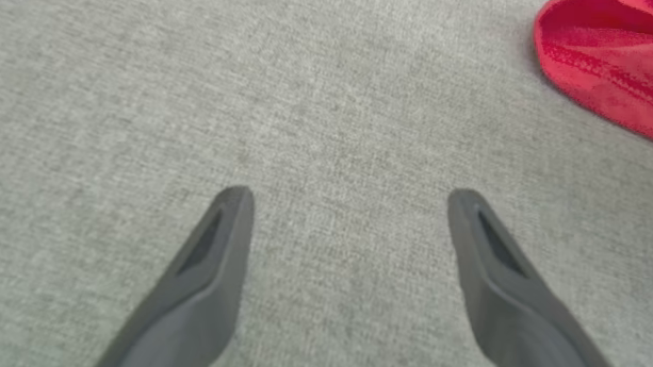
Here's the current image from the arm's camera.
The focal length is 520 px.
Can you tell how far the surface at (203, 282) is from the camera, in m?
approximately 0.082 m
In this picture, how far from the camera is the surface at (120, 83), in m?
approximately 0.143 m
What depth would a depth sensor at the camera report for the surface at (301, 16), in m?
approximately 0.173 m
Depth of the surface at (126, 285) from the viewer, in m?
approximately 0.117 m
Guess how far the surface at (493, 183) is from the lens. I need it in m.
approximately 0.152 m
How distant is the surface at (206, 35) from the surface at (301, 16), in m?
approximately 0.033 m
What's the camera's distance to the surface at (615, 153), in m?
approximately 0.171 m
